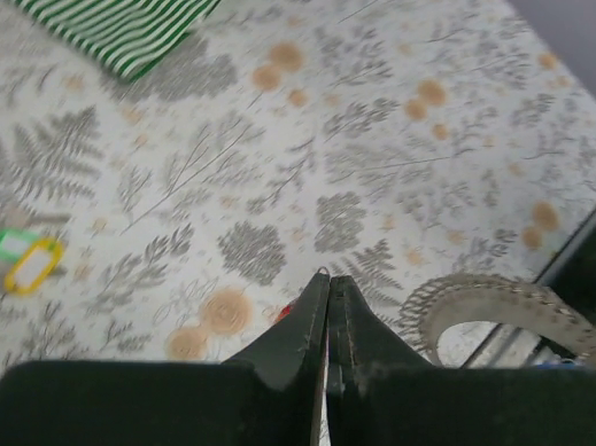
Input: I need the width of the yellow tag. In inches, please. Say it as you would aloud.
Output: One inch.
